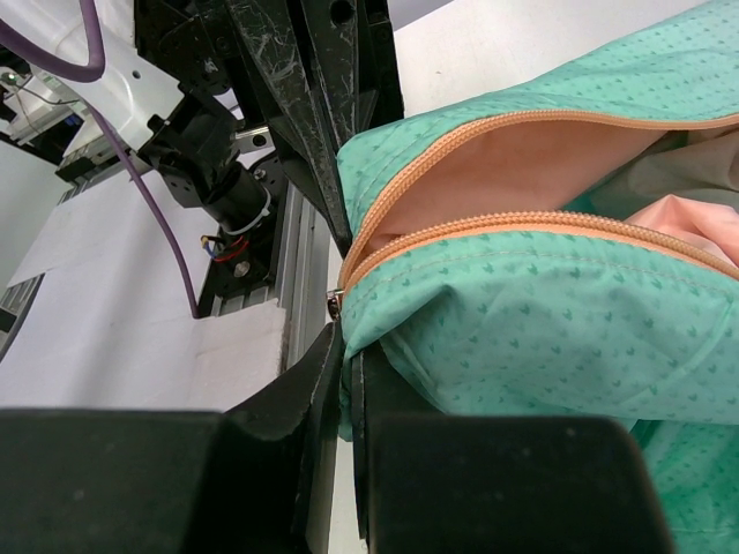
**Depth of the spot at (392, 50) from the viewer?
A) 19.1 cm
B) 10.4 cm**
A)

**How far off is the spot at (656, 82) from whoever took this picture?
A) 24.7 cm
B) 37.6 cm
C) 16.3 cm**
C)

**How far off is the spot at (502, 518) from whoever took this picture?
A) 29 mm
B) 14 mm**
A)

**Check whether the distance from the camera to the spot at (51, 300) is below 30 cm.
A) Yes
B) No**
B)

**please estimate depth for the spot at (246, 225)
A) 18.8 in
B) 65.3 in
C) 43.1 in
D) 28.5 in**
A)

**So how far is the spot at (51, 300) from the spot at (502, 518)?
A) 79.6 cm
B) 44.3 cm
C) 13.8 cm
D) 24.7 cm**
A)

